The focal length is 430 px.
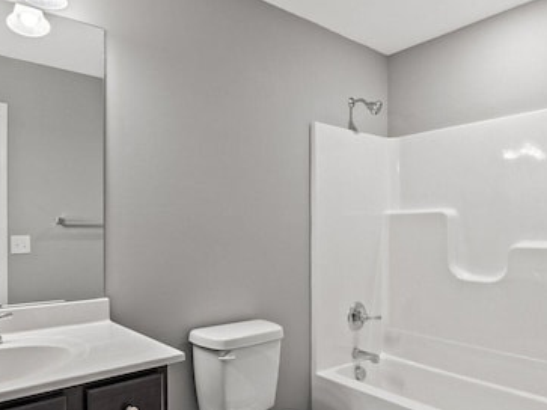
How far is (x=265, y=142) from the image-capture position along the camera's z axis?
90.4 inches

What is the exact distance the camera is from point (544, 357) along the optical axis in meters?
2.34

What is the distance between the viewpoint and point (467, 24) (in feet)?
9.23

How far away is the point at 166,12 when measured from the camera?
191 cm

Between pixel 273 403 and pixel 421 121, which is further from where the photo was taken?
pixel 421 121

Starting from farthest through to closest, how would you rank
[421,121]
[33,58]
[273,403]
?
[421,121] → [273,403] → [33,58]

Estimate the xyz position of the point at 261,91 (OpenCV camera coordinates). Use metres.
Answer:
(-0.08, -0.58, 2.29)

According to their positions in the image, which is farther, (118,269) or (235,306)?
(235,306)

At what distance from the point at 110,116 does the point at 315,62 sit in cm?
136

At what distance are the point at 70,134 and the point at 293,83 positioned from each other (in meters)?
1.30

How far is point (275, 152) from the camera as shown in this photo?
2.34 meters

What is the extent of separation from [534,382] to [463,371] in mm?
330

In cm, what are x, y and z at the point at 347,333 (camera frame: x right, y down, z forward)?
(42, 78, 265)

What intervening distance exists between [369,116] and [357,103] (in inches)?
6.2

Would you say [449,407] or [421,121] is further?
[421,121]

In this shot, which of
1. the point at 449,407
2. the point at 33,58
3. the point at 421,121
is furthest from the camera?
the point at 421,121

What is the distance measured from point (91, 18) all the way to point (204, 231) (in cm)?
100

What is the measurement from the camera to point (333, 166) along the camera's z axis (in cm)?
263

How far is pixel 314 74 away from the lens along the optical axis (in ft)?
8.53

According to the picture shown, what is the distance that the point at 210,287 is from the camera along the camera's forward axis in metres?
1.99

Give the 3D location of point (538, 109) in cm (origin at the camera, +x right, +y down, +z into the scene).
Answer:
(133, -48, 257)

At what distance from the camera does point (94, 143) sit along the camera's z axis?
1.62 metres

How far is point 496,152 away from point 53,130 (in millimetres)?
2277
